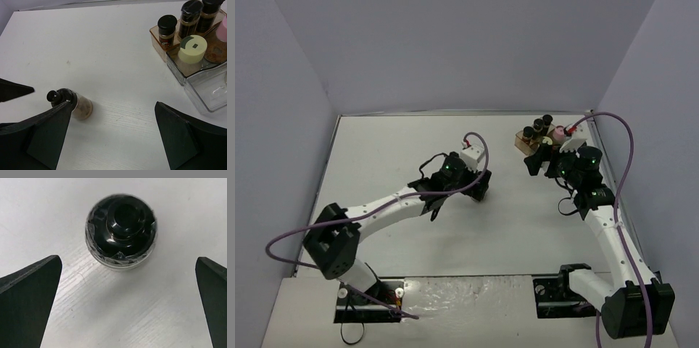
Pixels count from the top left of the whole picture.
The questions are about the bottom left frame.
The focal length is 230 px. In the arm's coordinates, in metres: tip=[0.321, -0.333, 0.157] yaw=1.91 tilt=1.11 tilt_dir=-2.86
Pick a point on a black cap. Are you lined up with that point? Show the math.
Black cap: pixel (121, 230)
Spot straight below the gripper: (125, 265)
Gap right in the image ~ -0.005 m
Gap up in the image ~ 0.021 m
Image right, in the arm's axes = (cos(yaw), sin(yaw)) = (cos(1.91), sin(1.91)) = (-0.333, 0.943)
Image up, in the arm's axes = (-sin(yaw), cos(yaw)) = (-0.943, -0.333)
Move = gap right * image right + gap up * image up = -0.005 * (-0.333, 0.943) + 0.021 * (-0.943, -0.333) = (-0.018, -0.012) m
New position = tip + move = (0.321, -0.333) + (-0.018, -0.012) = (0.303, -0.345) m
Distance to move = sqrt((-0.018)**2 + (-0.012)**2) = 0.022 m
Lined up (within 0.02 m)? 0.022 >= 0.02, so no
